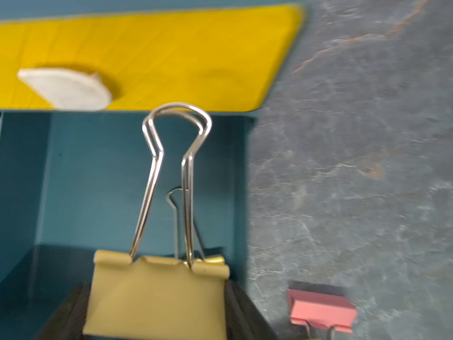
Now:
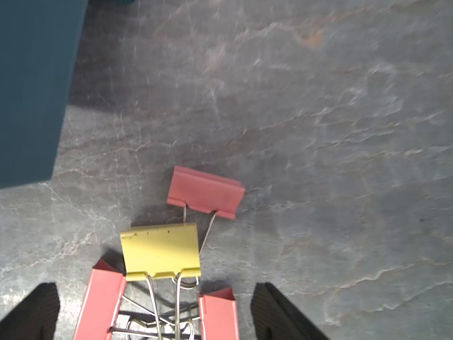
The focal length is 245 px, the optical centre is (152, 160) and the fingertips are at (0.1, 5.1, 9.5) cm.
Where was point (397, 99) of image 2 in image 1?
out of view
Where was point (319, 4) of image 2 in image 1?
[371, 144]
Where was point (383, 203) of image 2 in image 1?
out of view
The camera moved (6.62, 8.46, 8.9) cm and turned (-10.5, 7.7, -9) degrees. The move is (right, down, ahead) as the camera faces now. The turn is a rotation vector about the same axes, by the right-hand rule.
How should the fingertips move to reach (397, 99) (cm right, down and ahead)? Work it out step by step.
In image 1: out of view, so can't triangulate
Depth ≈ 18.9 cm
Right of the camera ≈ 18.9 cm
Down from the camera ≈ -4.3 cm
From the fingertips = (right, down, depth) - fingertips = (18.9, -4.3, 18.9) - (0.1, 5.1, 9.5) = (18.8, -9.4, 9.4) cm
Is that point where the fingertips would close? no
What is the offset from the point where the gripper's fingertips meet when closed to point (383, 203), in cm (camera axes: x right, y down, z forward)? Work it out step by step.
In image 1: out of view, so can't triangulate
Depth ≈ 18.3 cm
Right of the camera ≈ 17.3 cm
Down from the camera ≈ 3.0 cm
From the fingertips = (right, down, depth) - fingertips = (17.3, 3.0, 18.3) - (0.1, 5.1, 9.5) = (17.2, -2.1, 8.8) cm
Is that point where the fingertips would close? no
